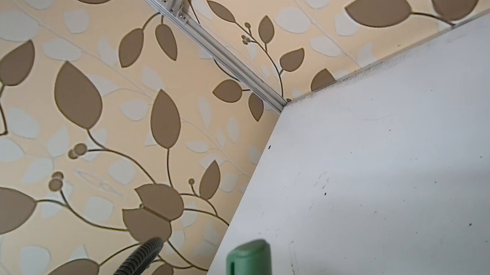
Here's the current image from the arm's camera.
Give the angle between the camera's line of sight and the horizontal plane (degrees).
About 17°.
